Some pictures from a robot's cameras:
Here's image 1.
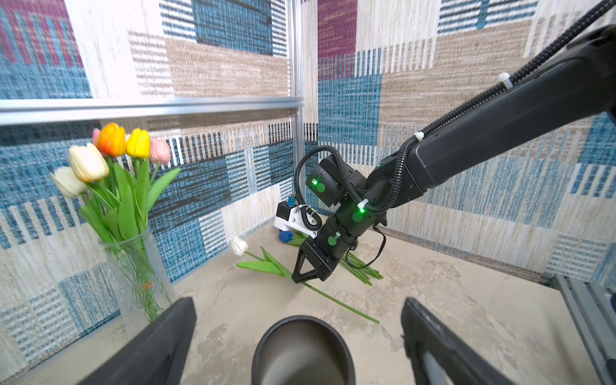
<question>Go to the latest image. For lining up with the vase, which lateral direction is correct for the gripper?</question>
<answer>left</answer>
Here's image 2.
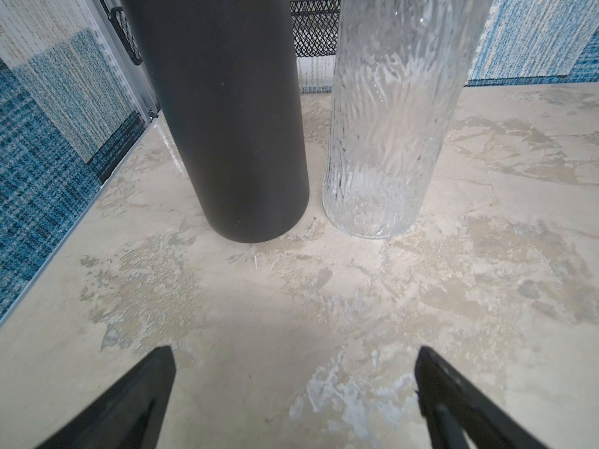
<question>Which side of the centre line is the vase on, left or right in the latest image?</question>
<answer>right</answer>
